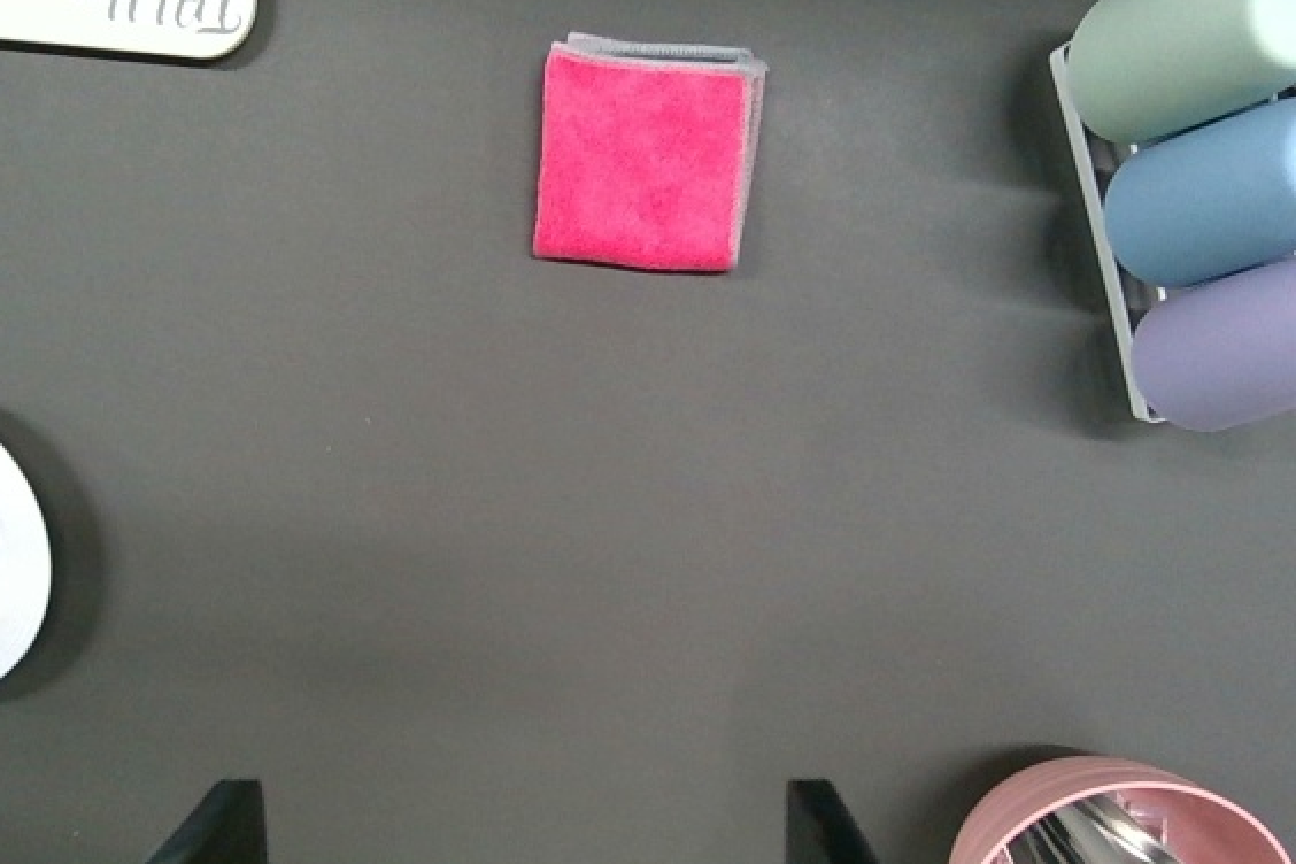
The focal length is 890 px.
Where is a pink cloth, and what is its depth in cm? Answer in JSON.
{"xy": [649, 127], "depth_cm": 50.1}
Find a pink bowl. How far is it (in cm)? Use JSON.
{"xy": [1216, 837], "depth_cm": 53.5}
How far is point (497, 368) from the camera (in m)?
0.554
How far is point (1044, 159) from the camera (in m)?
0.508
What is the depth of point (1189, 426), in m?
0.485
